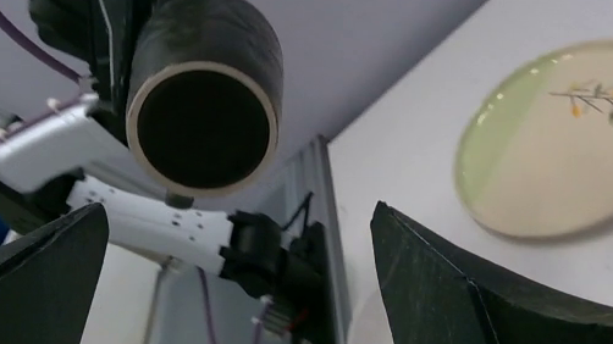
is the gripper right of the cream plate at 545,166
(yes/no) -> no
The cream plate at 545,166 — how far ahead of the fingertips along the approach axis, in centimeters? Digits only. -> 20.0
